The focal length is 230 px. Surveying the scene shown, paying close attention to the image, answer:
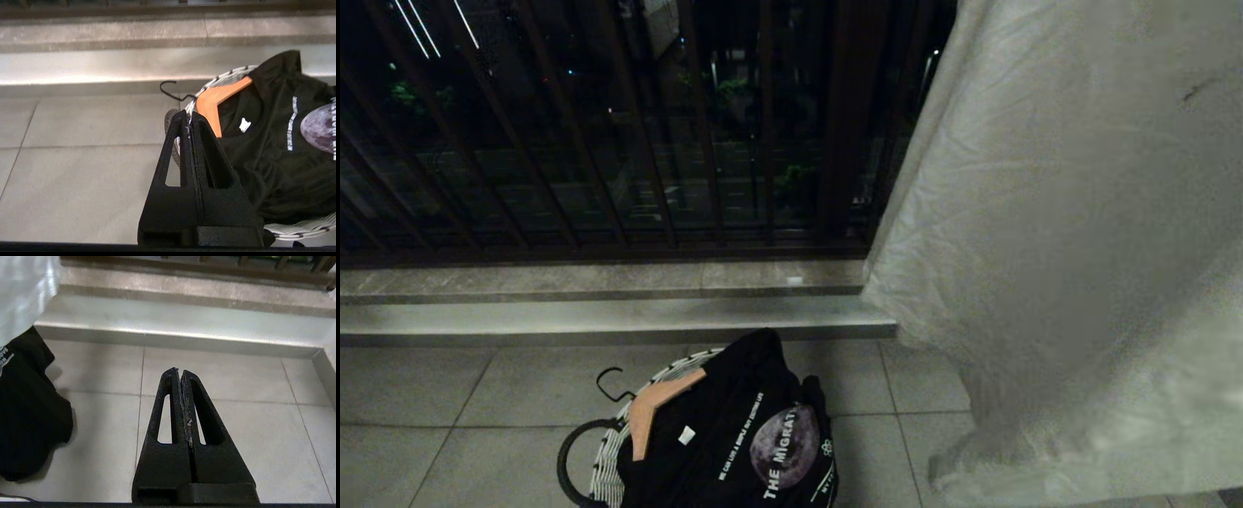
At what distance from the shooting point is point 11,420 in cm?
42.2

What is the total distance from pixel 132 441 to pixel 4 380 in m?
0.414

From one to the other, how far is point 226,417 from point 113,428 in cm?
38.8

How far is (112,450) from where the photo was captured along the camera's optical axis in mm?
691

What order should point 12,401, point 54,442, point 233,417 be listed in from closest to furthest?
1. point 12,401
2. point 54,442
3. point 233,417

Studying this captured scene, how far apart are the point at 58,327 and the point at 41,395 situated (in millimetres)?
443

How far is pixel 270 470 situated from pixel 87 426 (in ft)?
1.950

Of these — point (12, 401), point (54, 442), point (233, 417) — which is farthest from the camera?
point (233, 417)

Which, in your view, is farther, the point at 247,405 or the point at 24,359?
the point at 247,405

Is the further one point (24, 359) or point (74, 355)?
point (74, 355)

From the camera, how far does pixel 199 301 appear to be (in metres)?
0.736

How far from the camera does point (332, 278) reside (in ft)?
2.472

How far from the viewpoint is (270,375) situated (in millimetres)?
914

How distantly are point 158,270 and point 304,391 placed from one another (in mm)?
704

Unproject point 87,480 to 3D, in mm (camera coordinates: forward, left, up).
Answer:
(637, 230, -282)

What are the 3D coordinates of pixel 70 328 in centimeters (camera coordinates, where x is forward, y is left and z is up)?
(85.5, 37.5, 20.6)

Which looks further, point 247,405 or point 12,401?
point 247,405

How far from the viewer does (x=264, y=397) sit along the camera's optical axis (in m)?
0.853

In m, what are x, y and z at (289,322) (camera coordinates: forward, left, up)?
(0.843, -0.449, 0.218)

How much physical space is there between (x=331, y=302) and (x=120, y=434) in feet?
2.711

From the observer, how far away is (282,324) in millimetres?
849

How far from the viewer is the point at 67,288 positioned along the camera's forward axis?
2.287ft

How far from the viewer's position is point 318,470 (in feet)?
2.377
